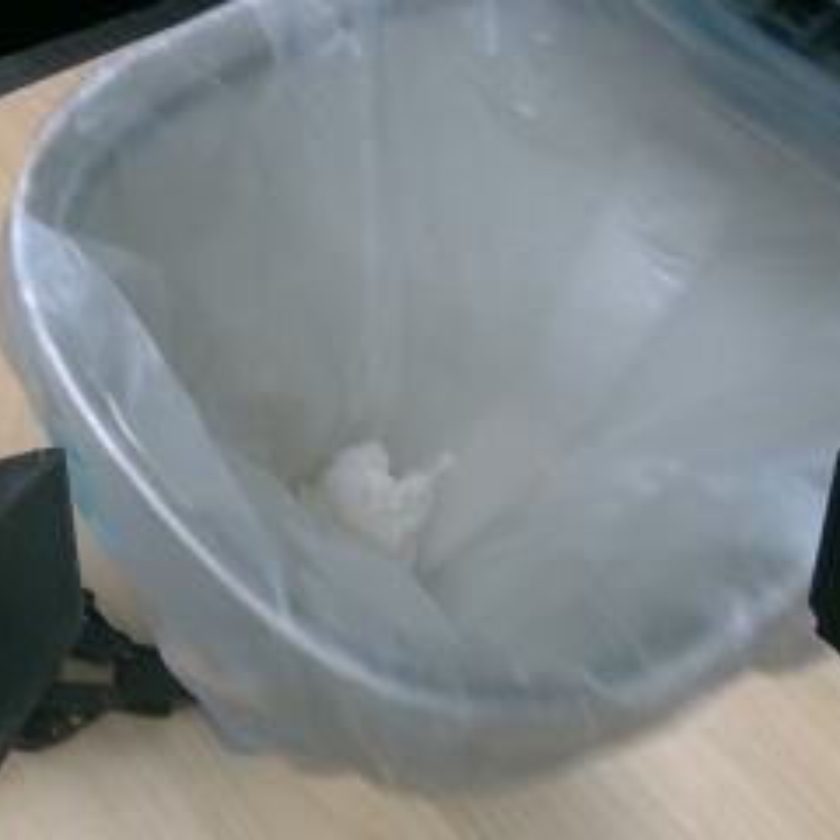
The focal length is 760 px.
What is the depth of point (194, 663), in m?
0.140
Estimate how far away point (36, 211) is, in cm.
16.3
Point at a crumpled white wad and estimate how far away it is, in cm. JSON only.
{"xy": [376, 491], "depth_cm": 37.4}
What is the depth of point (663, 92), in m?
0.225
